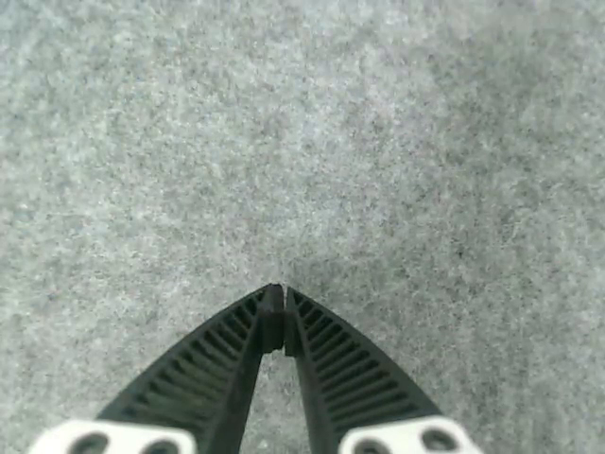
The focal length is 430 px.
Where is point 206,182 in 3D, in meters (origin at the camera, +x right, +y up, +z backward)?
(-0.035, 0.015, -0.142)

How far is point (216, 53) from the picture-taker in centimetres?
14.7

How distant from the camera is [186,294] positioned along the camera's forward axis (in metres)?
0.139

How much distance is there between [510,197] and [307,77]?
0.265ft

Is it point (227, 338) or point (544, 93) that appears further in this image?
point (544, 93)

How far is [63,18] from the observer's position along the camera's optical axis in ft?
0.480

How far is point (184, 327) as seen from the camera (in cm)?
13.8

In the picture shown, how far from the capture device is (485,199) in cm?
14.5

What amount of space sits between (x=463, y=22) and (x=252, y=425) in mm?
154

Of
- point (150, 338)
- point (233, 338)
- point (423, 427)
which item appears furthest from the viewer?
point (150, 338)

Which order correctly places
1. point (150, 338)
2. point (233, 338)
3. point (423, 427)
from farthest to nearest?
point (150, 338) → point (233, 338) → point (423, 427)

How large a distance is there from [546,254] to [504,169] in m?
0.032

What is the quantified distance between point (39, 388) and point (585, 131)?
0.657 feet

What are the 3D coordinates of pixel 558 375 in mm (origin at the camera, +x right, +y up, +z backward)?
(81, -49, -140)

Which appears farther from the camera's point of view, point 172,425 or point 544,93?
point 544,93

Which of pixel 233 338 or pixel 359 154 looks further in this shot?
pixel 359 154

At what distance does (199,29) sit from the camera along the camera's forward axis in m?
0.148

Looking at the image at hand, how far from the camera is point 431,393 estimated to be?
0.138 metres

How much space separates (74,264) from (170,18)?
8.9 centimetres

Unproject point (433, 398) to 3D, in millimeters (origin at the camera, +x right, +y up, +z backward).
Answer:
(39, -55, -138)

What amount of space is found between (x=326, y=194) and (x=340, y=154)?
0.015 m

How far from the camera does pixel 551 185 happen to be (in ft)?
0.480

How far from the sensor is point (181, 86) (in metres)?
0.145
